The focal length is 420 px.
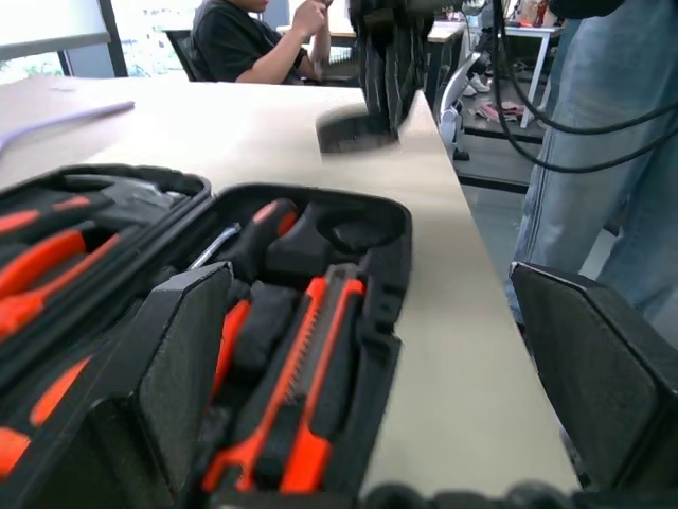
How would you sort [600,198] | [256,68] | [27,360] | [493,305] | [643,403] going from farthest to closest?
[256,68] → [600,198] → [493,305] → [27,360] → [643,403]

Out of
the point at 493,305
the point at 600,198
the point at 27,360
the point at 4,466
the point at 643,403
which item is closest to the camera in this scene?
the point at 643,403

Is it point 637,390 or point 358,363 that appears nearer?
point 637,390

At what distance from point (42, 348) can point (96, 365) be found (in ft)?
0.429

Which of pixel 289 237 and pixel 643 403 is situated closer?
pixel 643 403

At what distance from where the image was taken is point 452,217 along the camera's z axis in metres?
0.323

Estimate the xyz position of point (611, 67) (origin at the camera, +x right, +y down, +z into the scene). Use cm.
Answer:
(41.0, -28.6, 61.9)

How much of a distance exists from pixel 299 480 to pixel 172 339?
0.285 feet

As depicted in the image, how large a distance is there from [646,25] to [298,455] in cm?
73.2

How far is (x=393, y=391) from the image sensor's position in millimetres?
182

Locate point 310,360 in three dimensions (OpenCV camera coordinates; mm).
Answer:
(-12, 43, 173)

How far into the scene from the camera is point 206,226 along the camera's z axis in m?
0.257

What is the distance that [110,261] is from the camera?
21.5cm

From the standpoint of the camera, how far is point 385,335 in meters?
0.181

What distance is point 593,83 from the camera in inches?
25.51

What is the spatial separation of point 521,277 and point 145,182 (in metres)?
0.286

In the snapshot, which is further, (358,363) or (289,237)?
(289,237)

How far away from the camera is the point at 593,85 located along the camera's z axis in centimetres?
64.9

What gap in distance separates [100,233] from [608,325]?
0.260 meters

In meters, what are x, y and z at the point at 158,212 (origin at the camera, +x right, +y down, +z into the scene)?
(-0.117, -0.029, 0.268)

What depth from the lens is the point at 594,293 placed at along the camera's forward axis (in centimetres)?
7.5

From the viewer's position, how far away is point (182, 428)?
0.230 feet

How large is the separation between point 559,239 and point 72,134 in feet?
2.651
